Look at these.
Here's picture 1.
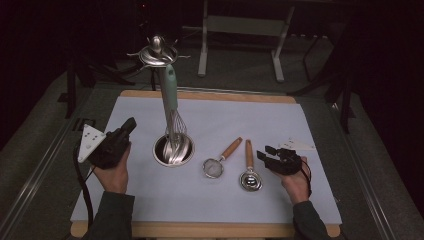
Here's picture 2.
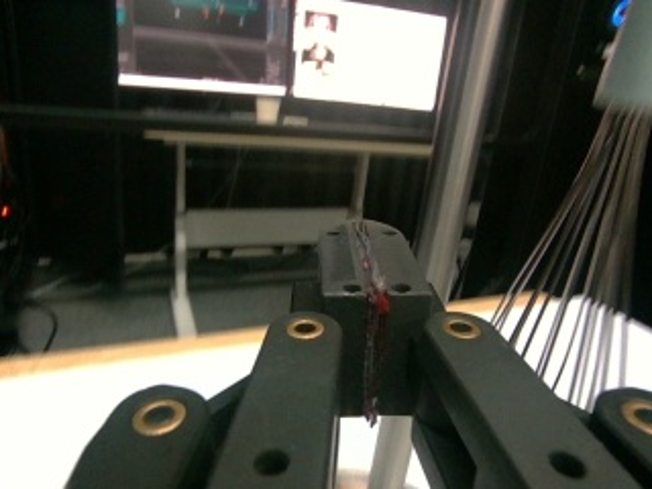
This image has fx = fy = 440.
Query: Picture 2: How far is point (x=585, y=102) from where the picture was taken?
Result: 4.6ft
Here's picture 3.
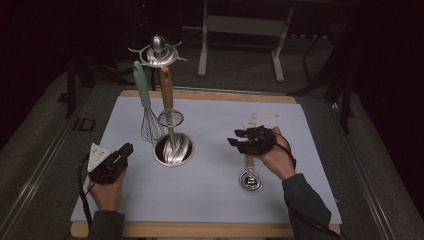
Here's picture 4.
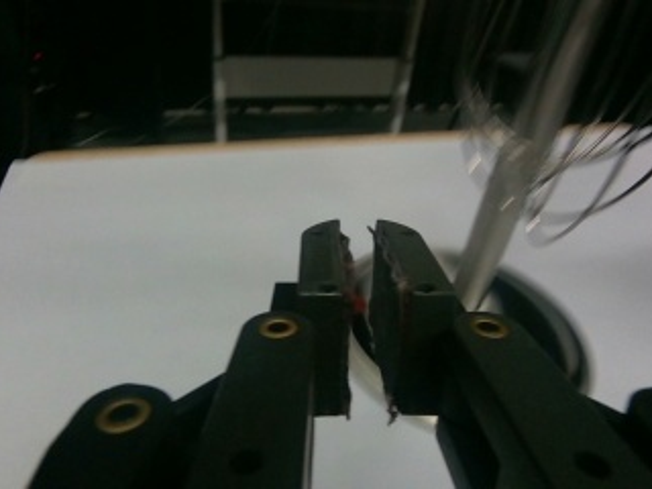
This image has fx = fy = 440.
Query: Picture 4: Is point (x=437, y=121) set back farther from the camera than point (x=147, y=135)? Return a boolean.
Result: True
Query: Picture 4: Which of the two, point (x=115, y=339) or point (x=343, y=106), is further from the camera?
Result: Point (x=343, y=106)
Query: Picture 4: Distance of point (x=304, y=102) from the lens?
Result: 5.5ft
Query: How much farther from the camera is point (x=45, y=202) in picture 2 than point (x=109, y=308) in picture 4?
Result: 4.9ft
